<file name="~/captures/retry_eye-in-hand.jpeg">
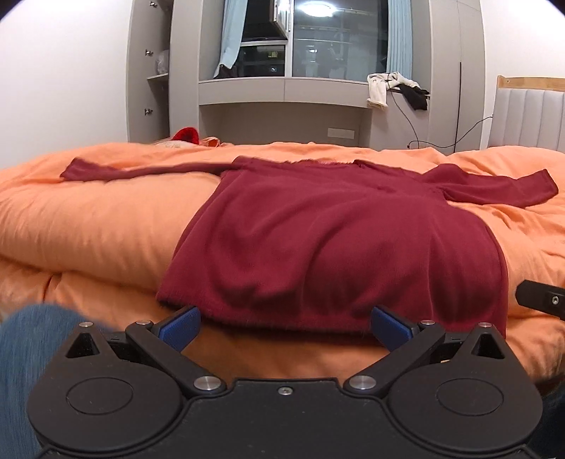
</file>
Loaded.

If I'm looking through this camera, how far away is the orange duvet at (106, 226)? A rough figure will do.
~27 cm
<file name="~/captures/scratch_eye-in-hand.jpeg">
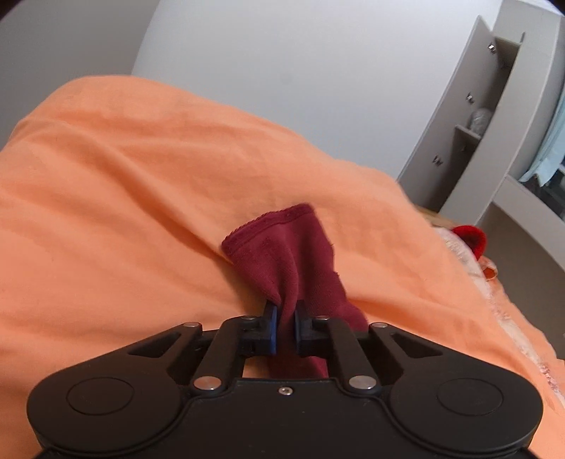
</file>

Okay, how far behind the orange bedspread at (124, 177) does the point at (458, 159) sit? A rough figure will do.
~154 cm
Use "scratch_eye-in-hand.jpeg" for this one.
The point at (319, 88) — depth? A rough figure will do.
~109 cm
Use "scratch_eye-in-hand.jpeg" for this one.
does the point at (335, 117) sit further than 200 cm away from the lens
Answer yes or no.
No
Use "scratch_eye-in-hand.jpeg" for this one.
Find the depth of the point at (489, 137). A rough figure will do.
~125 cm
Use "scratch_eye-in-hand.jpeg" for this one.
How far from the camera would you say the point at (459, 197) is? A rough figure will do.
~147 cm
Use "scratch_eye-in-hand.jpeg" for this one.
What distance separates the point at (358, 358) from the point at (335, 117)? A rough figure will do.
~135 cm
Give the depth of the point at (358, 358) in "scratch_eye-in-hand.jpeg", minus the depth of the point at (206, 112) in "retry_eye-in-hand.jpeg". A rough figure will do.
-189 cm
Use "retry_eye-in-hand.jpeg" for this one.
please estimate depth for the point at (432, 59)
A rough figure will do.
~148 cm
